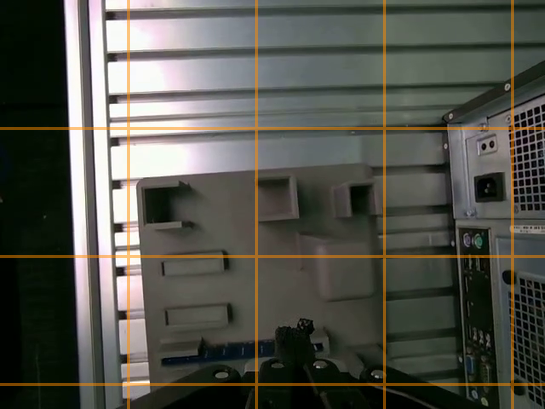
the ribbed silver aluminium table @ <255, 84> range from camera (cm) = 32
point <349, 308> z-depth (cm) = 31
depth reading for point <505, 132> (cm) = 27
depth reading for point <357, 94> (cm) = 32
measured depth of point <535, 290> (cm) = 23
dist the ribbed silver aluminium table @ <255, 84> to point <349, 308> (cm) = 23
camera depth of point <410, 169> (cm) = 33
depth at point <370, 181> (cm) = 28
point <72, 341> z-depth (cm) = 106
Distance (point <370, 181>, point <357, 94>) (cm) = 10
